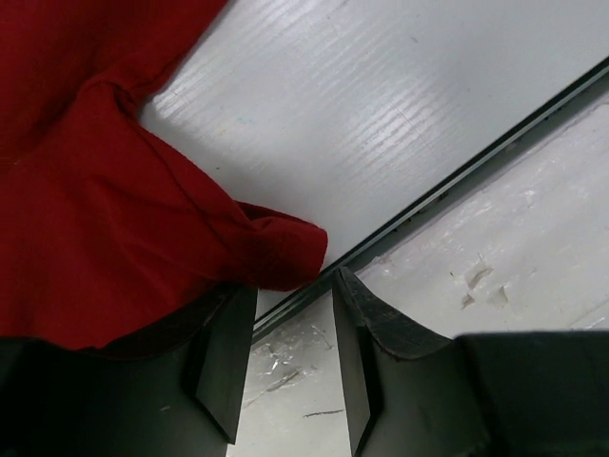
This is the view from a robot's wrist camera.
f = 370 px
Out of the point at column 511, row 87 and the point at column 568, row 259, the one further from the camera is the point at column 568, row 259.
From the lens, the point at column 411, row 281 is about 15.6 centimeters away.
In camera coordinates, the point at column 40, row 233 has a depth of 12.8 centimeters.
Along the camera's viewing axis, the point at column 284, row 185 is 14.0 centimeters out.
In camera coordinates, the point at column 471, row 171 has a depth of 14.5 centimeters.
